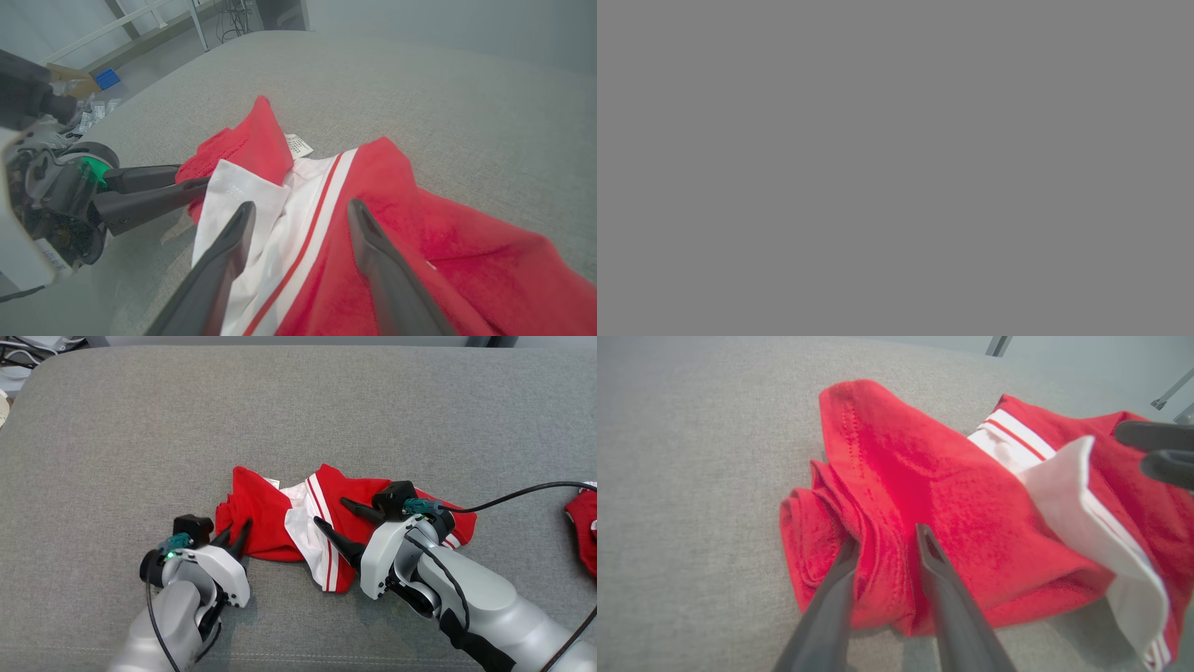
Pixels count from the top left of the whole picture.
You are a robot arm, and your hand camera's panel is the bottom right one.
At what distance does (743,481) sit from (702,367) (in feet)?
0.455

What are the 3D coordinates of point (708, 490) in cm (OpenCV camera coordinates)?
(-9.4, -0.4, 11.5)

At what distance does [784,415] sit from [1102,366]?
39.80 inches

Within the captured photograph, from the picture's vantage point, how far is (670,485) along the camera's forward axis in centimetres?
11.3

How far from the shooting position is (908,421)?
0.346 ft

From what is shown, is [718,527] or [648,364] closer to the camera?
[718,527]

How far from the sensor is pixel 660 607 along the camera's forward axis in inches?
3.37

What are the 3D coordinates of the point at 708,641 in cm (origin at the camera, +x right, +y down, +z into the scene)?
(-7.0, 5.4, 8.3)

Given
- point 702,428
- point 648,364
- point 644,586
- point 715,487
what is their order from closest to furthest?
point 644,586, point 715,487, point 702,428, point 648,364

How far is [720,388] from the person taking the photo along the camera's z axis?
0.535 feet

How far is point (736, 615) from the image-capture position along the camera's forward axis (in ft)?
0.294

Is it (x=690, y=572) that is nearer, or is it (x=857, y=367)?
(x=690, y=572)

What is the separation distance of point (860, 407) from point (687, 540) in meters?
0.099

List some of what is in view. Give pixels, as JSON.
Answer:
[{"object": "red garment", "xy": [951, 498]}]

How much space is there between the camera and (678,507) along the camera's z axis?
0.107m

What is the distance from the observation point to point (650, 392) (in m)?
0.150

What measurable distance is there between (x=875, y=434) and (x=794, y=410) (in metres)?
0.088

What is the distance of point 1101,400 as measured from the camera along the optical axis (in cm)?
31.2
